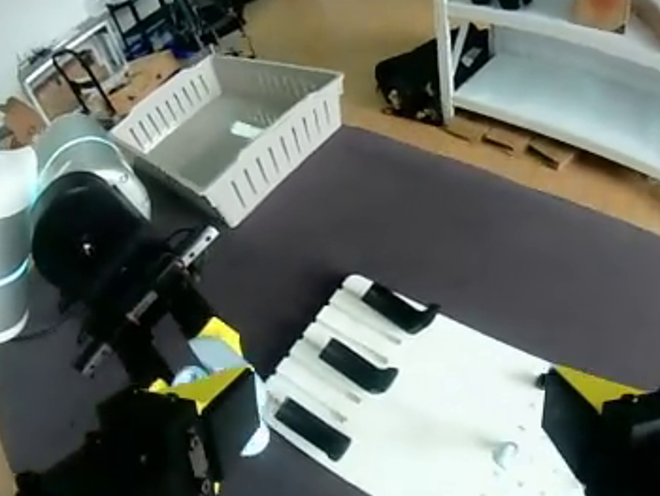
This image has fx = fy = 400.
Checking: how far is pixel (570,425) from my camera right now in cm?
7.9
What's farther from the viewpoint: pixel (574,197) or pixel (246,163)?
pixel (574,197)
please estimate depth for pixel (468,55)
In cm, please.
160.3
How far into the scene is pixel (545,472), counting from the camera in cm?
22.5
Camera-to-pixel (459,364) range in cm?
29.8
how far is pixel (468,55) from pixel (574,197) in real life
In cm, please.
84.4
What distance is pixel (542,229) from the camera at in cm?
35.7
